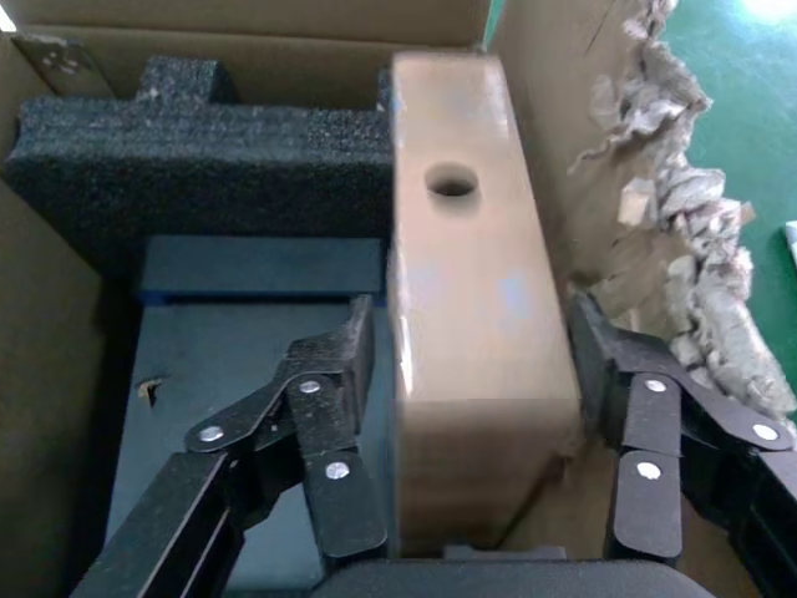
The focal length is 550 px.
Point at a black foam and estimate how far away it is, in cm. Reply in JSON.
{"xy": [174, 162], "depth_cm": 30.4}
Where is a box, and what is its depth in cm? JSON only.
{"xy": [20, 348], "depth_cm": 30.3}
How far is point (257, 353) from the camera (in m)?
0.367
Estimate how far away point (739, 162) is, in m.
1.392
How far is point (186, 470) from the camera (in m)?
0.093
